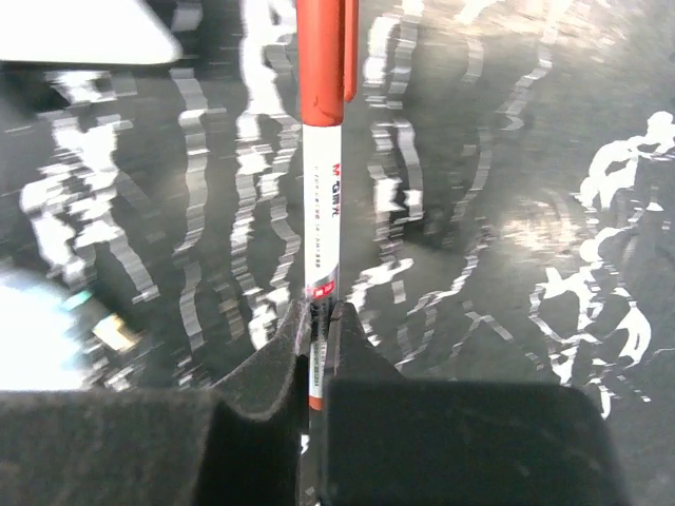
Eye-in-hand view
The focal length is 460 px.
Estimate the distance from the camera to the marker near column 321, row 211. [m] Round it.
0.13 m
Estimate the distance from the camera to the spot at pixel column 30, row 215. [m] Round it.
0.27 m
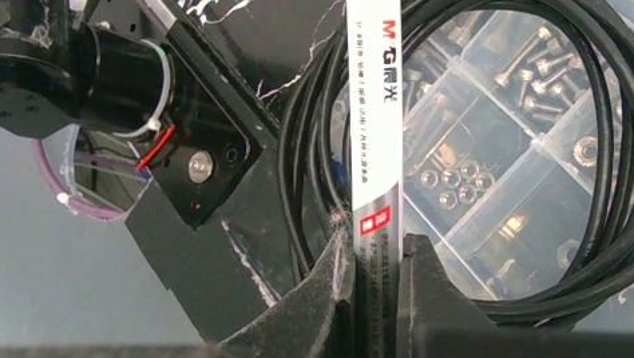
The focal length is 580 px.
Estimate the distance from the camera to the spot at pixel column 614, row 54. [m] Round it.
0.18 m
Estimate the distance from the camera to the spot at pixel column 20, row 142. [m] Round it.
0.51 m
